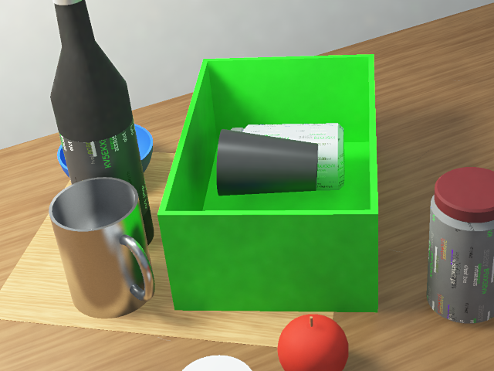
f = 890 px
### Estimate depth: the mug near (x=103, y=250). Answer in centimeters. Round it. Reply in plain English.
About 84 centimetres from the camera.

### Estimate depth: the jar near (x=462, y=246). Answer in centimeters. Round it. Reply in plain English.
About 78 centimetres from the camera.

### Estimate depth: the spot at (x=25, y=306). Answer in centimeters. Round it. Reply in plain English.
About 91 centimetres from the camera.

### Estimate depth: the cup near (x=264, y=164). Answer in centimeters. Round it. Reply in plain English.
About 92 centimetres from the camera.

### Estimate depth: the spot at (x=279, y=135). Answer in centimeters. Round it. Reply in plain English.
About 99 centimetres from the camera.

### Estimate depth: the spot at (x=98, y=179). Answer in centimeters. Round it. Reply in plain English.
About 89 centimetres from the camera.

